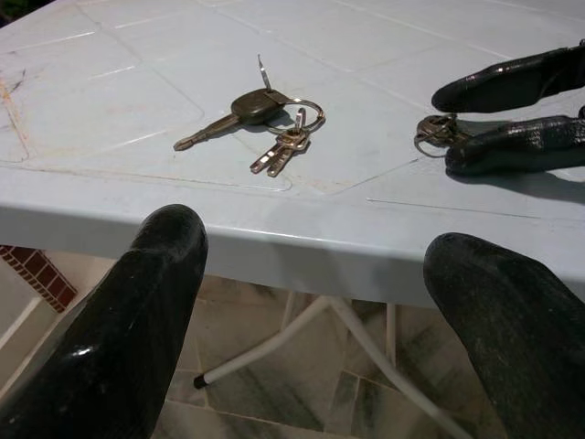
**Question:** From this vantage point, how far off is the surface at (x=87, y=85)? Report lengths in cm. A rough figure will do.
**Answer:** Depth: 30 cm.

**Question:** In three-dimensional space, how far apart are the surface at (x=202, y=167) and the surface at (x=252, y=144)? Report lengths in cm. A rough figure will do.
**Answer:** Looks like 4 cm.

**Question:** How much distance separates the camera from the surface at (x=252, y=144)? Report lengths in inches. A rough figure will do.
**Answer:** Roughly 9 in from the viewpoint.

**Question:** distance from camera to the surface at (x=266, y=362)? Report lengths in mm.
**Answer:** About 856 mm.

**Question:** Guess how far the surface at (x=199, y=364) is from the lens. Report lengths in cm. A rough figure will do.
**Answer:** Roughly 86 cm.

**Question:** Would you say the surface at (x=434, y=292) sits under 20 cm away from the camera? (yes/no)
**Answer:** yes

